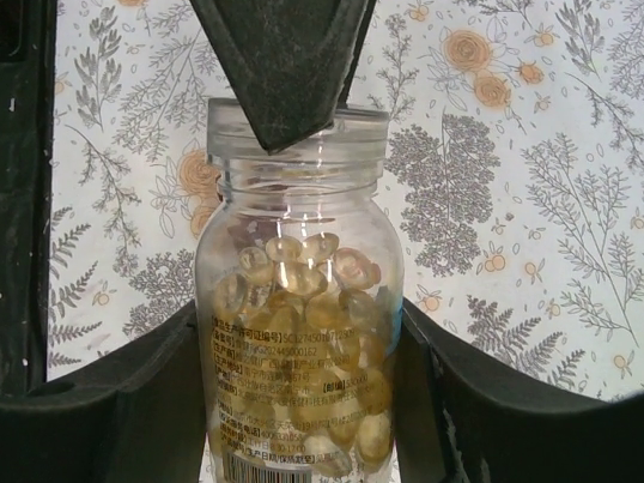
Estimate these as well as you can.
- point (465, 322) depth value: 34cm
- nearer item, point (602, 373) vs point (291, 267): Point (291, 267)
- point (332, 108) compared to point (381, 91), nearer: Point (332, 108)
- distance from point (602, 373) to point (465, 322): 10cm
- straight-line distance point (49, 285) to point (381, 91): 29cm
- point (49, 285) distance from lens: 32cm
